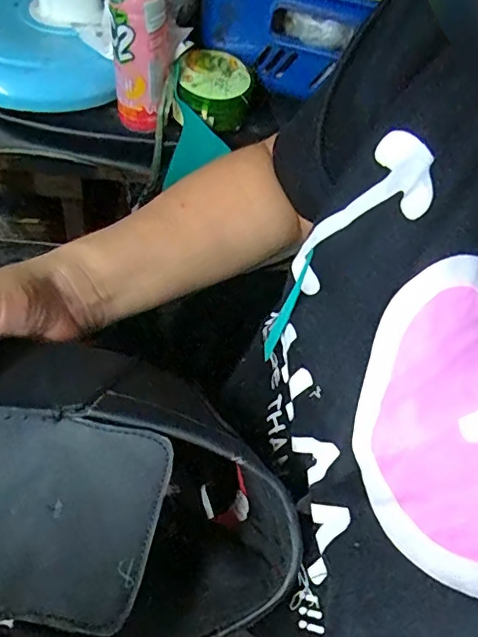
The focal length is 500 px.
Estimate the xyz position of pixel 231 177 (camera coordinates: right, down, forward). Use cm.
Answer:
(-0.5, -10.3, 36.6)

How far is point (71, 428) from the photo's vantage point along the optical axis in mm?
229

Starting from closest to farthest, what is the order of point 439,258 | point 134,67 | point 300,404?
point 439,258 < point 300,404 < point 134,67

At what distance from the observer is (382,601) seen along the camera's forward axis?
195mm

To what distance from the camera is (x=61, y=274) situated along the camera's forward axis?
29.0 centimetres

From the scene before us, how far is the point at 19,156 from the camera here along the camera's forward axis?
615mm

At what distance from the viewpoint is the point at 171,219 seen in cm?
34.1

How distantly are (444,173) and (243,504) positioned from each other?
0.754 feet

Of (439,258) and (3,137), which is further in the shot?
(3,137)

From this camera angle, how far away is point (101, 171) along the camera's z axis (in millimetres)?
638

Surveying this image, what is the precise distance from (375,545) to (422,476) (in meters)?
0.033

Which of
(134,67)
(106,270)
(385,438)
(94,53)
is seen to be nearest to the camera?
(385,438)

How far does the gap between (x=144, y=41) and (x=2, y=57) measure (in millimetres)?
185

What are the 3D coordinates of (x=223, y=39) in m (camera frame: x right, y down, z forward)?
(-0.020, -0.347, 0.620)

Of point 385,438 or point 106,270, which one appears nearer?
point 385,438

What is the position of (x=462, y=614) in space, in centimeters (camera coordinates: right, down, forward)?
(7.1, 9.4, 15.8)

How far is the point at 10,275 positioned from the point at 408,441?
0.217m

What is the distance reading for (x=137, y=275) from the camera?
0.329 meters

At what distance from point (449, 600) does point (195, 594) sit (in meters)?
0.148

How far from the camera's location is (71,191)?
852 millimetres

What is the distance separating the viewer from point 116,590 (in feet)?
0.742

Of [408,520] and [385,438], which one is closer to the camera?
[408,520]

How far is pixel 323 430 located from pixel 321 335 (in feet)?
0.156
